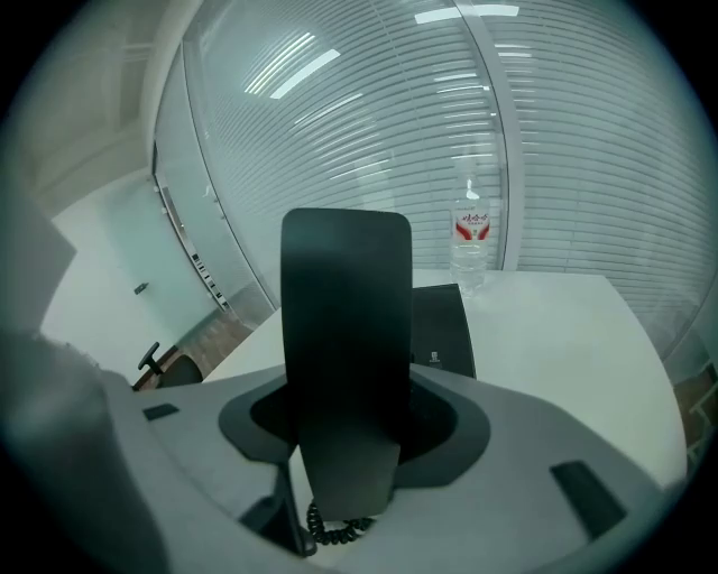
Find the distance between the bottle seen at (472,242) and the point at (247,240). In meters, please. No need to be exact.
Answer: 0.90 meters
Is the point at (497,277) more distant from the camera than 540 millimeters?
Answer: no
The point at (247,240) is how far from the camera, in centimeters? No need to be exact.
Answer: 73 centimeters
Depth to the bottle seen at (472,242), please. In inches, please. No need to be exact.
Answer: 9 inches
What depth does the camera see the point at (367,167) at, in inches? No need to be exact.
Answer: 14 inches
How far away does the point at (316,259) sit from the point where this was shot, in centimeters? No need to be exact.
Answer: 7 centimeters
